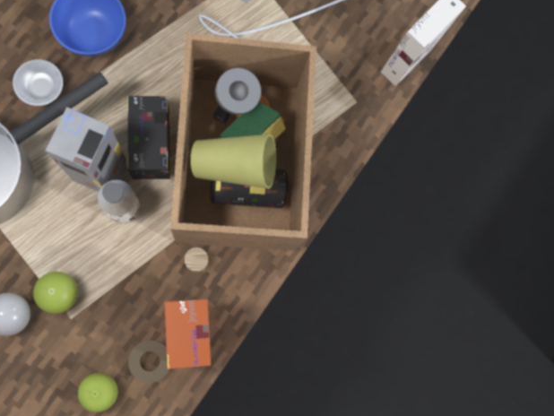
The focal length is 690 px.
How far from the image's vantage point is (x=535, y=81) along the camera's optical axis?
7.119ft

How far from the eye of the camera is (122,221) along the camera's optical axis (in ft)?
3.77

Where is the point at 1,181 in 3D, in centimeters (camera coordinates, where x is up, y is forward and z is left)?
(4.3, 115.9, 45.4)

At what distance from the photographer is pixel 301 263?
2.00 m

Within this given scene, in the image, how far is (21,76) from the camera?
1181 millimetres

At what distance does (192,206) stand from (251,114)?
19.1cm

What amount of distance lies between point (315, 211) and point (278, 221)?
0.07 metres

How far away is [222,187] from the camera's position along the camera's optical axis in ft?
3.65

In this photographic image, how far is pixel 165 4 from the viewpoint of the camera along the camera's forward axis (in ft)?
4.09

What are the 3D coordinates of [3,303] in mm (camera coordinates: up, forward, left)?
(-146, 1072, 419)

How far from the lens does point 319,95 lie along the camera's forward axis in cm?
124.2

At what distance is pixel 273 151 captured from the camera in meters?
1.07

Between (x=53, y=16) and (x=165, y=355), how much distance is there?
1.943ft

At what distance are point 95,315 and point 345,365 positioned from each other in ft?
3.26

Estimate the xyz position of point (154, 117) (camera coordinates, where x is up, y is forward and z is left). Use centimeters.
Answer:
(14.7, 112.9, 19.7)

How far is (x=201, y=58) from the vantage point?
1.13m

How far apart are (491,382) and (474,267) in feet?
1.11

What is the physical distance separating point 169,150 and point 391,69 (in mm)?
414
